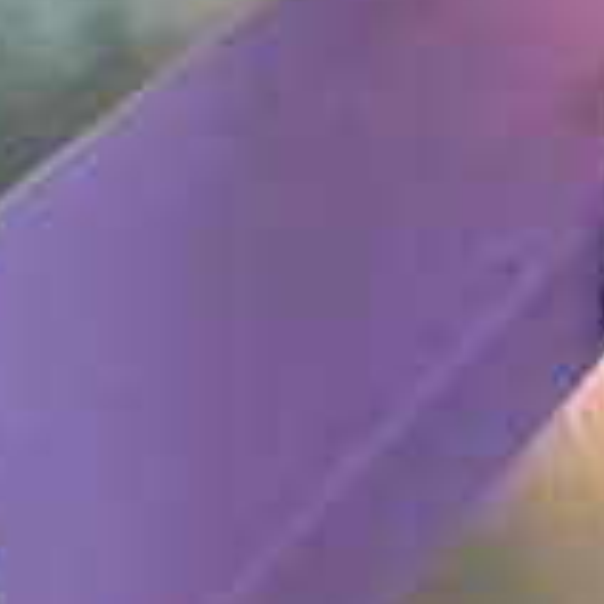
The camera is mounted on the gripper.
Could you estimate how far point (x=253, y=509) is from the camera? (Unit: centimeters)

11.1

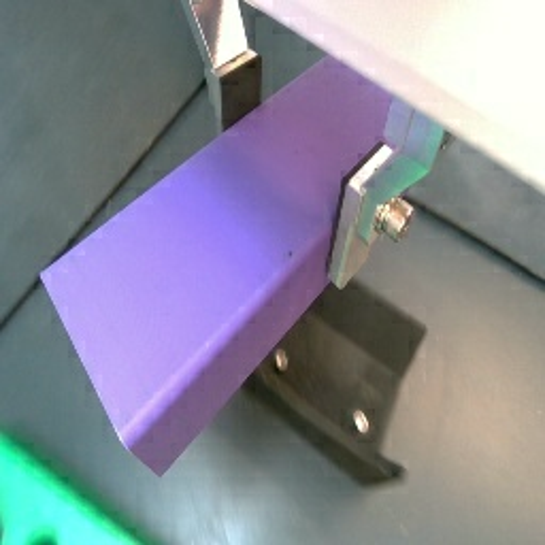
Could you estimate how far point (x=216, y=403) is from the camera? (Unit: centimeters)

13.3

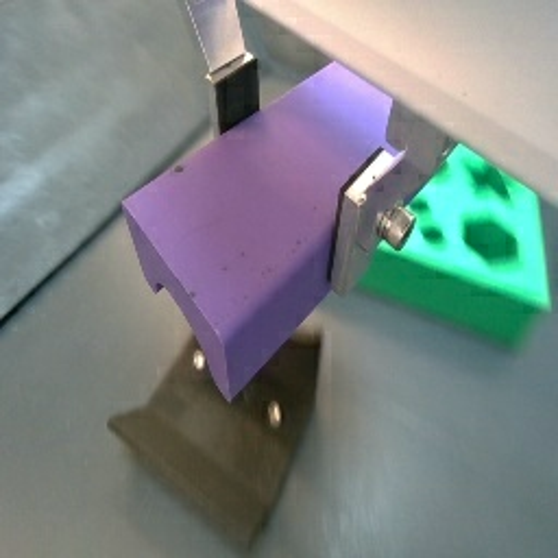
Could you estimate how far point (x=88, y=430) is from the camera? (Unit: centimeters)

27.6

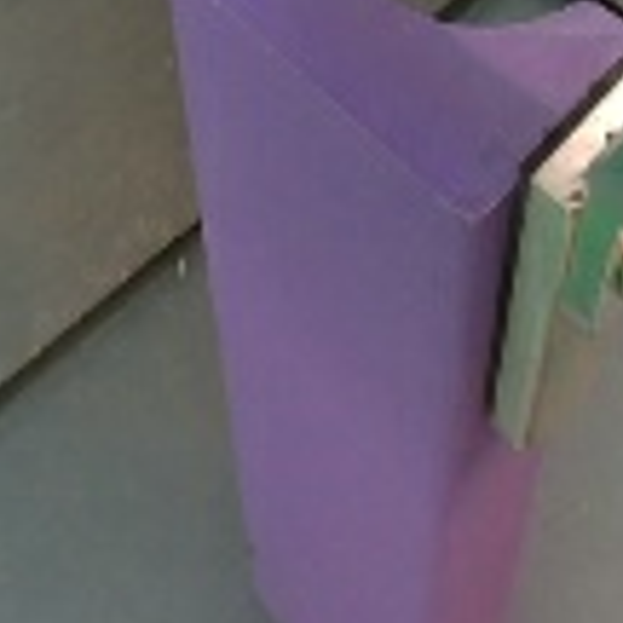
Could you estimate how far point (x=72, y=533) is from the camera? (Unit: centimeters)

25.6

